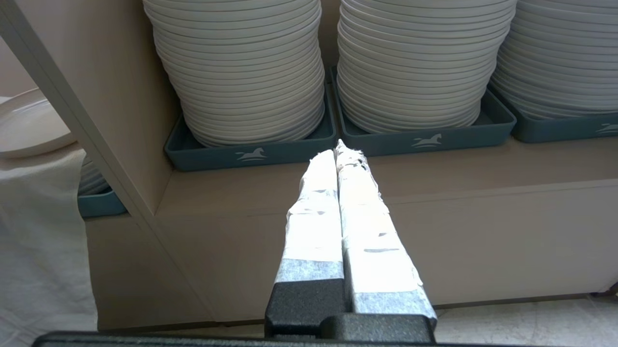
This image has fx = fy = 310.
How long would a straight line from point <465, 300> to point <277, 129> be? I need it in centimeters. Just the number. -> 53.3
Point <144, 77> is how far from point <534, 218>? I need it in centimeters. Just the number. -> 61.3
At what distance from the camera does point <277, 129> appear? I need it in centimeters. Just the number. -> 45.4
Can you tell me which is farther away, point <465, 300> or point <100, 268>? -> point <465, 300>
